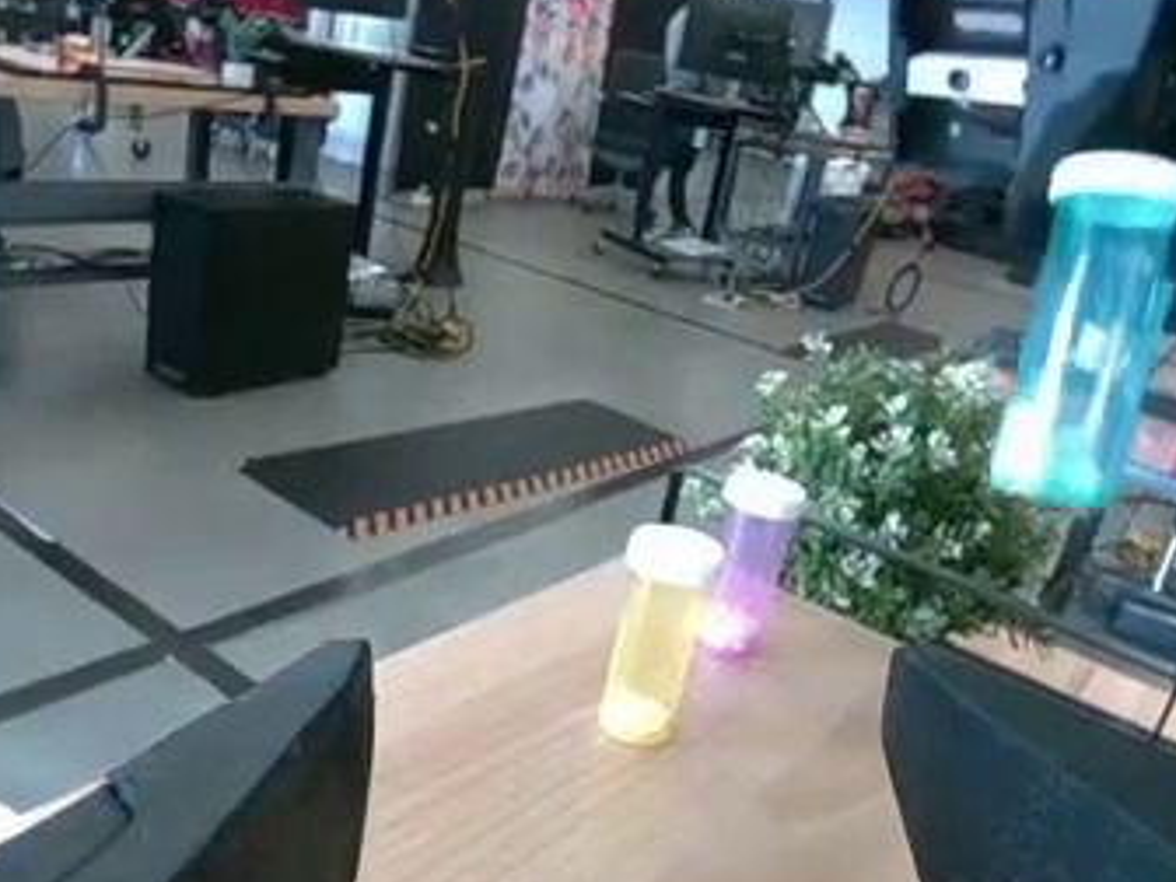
**Could you figure out which of the teal cylinder and the yellow bottle is farther away?
a. the yellow bottle
b. the teal cylinder**
a

**Please, the length of the teal cylinder?
a. 2.5 in
b. 0.7 in
c. 1.3 in**
a

**The plant is how far from the camera?
a. 66.5 in
b. 21.3 in
c. 37.6 in
d. 117.7 in**
b

